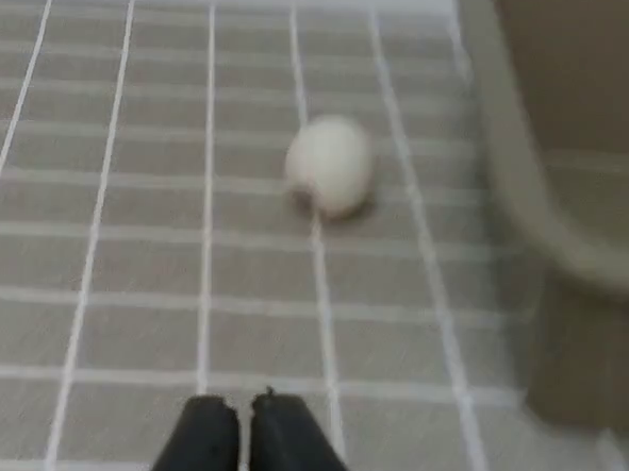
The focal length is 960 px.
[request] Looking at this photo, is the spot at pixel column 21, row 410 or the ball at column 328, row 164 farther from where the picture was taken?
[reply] ball at column 328, row 164
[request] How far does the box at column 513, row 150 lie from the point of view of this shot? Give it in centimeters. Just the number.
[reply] 31.5
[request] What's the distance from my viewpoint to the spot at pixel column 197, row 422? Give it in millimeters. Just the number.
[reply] 105
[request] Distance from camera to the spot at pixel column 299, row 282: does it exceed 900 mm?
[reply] Nope.
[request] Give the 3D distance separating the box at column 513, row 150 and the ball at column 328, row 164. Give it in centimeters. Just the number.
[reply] 11.6
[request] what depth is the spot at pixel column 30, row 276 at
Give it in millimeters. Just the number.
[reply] 363
